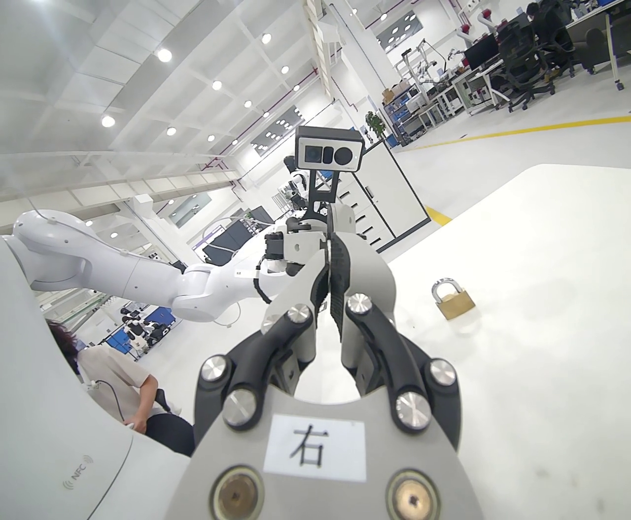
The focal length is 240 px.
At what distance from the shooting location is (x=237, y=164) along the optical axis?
6339 millimetres

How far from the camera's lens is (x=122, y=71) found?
2.917 metres

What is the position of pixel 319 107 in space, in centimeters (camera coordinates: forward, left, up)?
(602.9, 2.6, 367.8)

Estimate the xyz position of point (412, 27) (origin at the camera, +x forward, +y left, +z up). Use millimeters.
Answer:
(5309, -2165, 5251)

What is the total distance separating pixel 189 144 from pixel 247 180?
1559mm

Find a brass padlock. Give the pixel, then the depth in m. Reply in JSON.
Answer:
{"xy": [452, 301], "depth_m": 0.326}

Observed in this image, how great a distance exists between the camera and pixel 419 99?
5.110 m

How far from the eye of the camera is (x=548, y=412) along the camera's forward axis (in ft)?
0.610

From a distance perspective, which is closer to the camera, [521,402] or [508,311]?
[521,402]

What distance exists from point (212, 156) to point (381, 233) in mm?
5465

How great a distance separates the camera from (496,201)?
0.482 m

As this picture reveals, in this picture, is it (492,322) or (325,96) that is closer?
(492,322)

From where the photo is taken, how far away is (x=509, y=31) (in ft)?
9.899

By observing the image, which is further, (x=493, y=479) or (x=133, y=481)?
(x=133, y=481)

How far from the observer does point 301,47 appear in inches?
195.05

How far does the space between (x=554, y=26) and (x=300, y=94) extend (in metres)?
4.937

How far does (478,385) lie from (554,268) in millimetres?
181

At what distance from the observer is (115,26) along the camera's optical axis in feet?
7.792
